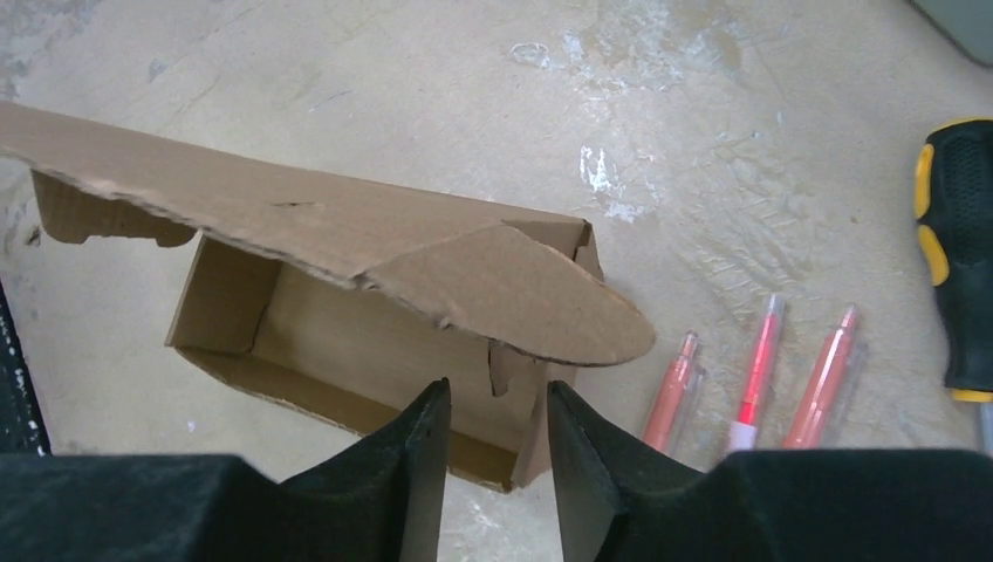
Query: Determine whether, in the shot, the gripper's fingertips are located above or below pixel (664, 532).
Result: Above
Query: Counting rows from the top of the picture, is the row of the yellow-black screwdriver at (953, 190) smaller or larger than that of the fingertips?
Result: Smaller
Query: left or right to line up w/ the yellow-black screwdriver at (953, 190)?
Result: Right
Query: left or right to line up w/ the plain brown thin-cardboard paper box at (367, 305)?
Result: Left
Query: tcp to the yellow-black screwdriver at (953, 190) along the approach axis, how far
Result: Around 6.5 cm
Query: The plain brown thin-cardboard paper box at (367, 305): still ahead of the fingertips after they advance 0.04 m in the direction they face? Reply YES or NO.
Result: YES
